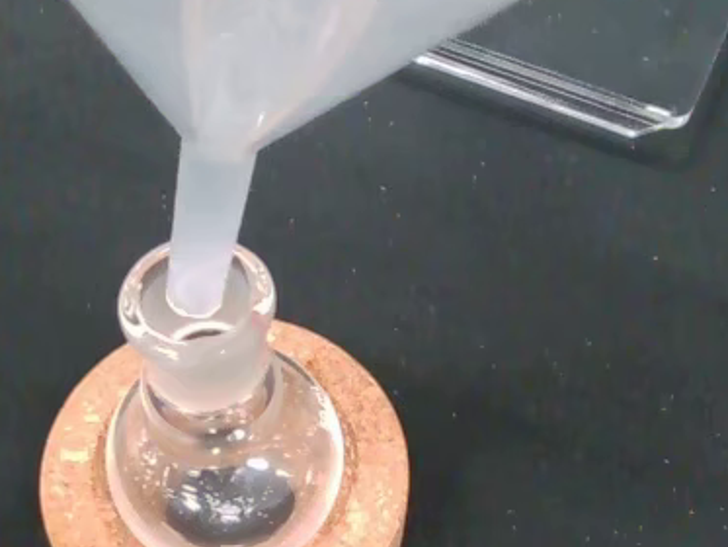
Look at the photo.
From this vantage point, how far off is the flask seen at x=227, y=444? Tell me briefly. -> Estimated at 22.7 centimeters.
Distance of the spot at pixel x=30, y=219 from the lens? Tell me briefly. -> Roughly 32.1 centimeters.
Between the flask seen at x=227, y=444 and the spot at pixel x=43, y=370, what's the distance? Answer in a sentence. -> I'd say 8.7 centimeters.
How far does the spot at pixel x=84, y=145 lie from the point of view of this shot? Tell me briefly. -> 33.7 centimeters from the camera.
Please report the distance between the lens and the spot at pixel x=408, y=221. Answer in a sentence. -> I'd estimate 32.8 centimeters.
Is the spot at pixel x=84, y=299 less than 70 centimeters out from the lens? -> yes
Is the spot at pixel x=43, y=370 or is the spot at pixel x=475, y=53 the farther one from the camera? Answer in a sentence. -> That would be the spot at pixel x=475, y=53.
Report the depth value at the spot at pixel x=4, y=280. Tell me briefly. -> Estimated at 30.9 centimeters.
